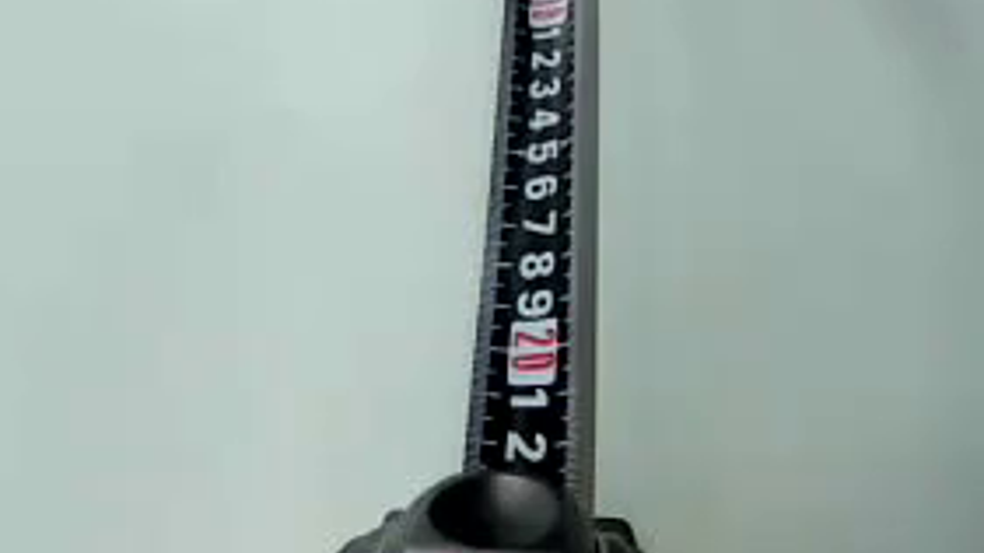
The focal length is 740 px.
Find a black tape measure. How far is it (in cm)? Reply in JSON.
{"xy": [530, 365], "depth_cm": 15.0}
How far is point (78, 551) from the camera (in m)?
0.14
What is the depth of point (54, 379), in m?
0.16
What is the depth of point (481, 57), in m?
0.19
